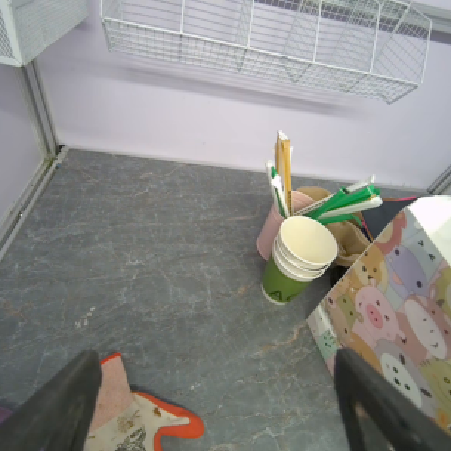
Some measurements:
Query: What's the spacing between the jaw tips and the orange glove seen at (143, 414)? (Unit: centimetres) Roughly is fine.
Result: about 28 cm
